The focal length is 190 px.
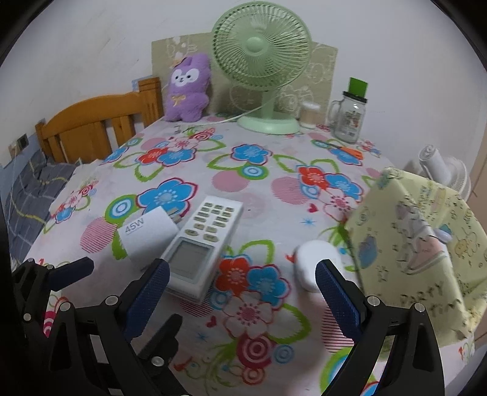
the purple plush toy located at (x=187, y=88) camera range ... 423 mm.
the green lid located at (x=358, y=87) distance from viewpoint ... 336 mm.
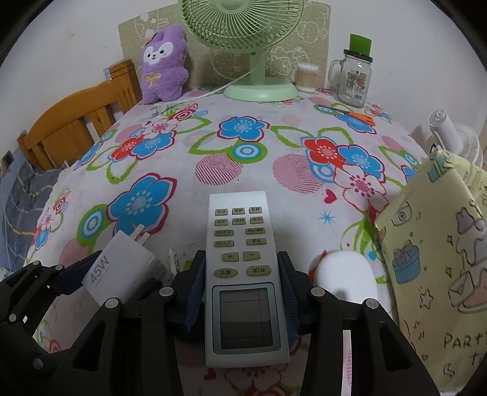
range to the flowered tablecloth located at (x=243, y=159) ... 210 mm.
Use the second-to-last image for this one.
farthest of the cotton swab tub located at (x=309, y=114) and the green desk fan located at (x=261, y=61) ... The cotton swab tub.
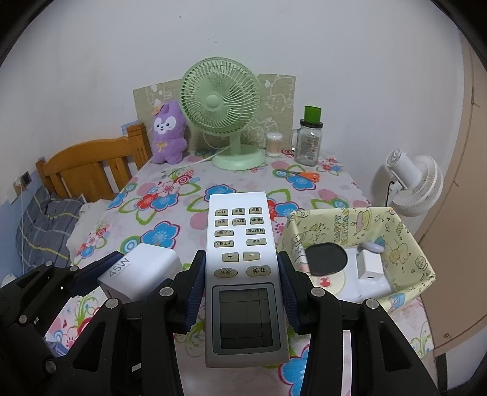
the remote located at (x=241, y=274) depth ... 102 mm.
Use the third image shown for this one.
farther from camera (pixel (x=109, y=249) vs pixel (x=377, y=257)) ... Pixel (x=109, y=249).
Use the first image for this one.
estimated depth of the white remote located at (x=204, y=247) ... 154 mm.
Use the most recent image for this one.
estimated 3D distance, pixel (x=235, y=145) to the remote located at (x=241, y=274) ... 514 mm.
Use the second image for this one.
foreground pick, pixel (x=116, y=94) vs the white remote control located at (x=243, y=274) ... The white remote control located at (x=243, y=274).
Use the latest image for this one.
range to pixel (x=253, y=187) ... 473 mm.
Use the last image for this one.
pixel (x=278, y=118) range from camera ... 606 mm.
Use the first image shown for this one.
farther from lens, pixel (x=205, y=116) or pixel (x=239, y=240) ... Pixel (x=205, y=116).
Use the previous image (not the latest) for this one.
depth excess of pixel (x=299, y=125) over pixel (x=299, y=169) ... 65 mm.
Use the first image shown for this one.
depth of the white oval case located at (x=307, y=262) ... 154 mm.
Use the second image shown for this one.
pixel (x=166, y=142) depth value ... 248 mm.
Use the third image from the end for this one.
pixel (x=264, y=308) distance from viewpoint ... 140 mm.
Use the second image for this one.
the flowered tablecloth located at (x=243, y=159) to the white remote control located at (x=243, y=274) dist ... 143 mm.
